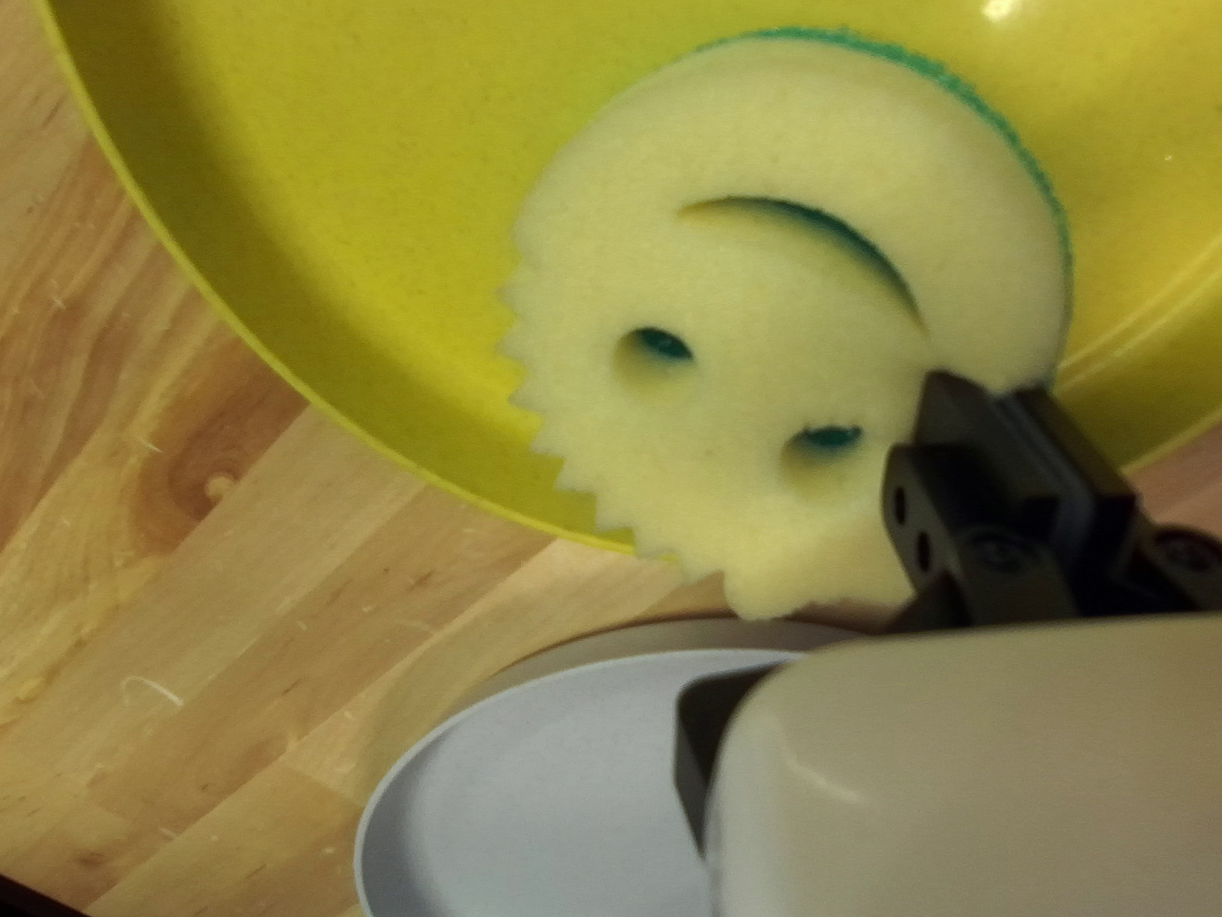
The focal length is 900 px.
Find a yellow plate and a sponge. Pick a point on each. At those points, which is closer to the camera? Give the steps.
Yellow plate: pixel (315, 204), depth: about 18.9 cm
Sponge: pixel (758, 306), depth: about 14.6 cm
Compare the depths: 14.6 < 18.9
Closer: sponge
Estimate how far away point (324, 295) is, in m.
0.194
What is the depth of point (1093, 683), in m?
0.073
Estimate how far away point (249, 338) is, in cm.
18.5
